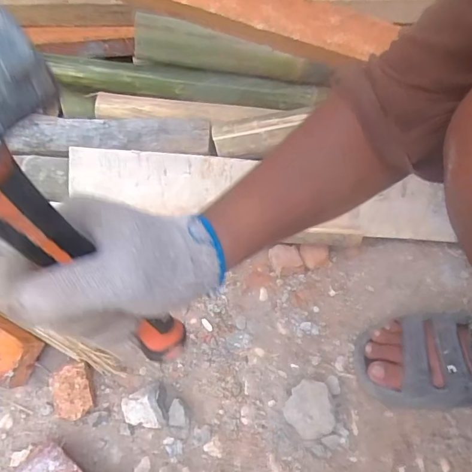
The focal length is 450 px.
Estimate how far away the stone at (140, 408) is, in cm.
52.7
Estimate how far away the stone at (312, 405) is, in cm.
53.0
